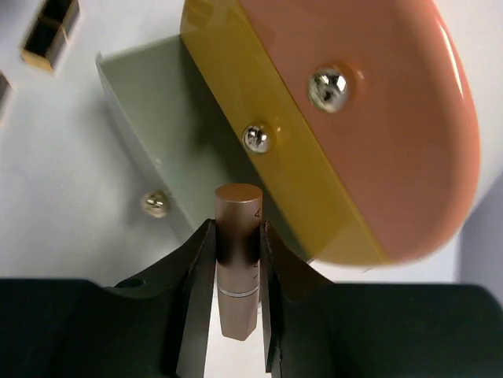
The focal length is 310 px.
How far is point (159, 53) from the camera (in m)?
0.24
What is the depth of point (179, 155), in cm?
31.1
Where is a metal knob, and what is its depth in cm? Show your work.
Pixel: (327, 90)
Endpoints: (328, 68), (328, 112)
Size in pixels = 112 − 68 = 44 px
Real size ≈ 1.9 cm
Distance from the camera = focal length × real size / size in pixels = 310 × 1.9 / 44 = 13.4 cm
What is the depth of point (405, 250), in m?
0.17
